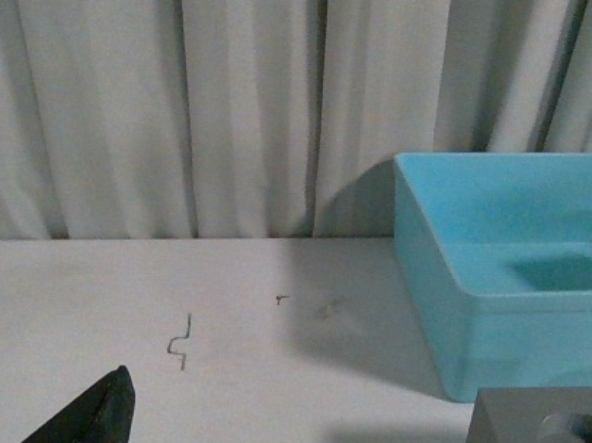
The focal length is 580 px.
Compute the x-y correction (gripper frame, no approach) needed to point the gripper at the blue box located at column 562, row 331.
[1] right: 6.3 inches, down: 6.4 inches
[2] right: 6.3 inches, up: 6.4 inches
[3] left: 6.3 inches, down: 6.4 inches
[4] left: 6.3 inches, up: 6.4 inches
1
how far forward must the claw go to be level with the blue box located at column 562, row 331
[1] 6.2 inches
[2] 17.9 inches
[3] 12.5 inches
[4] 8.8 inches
4
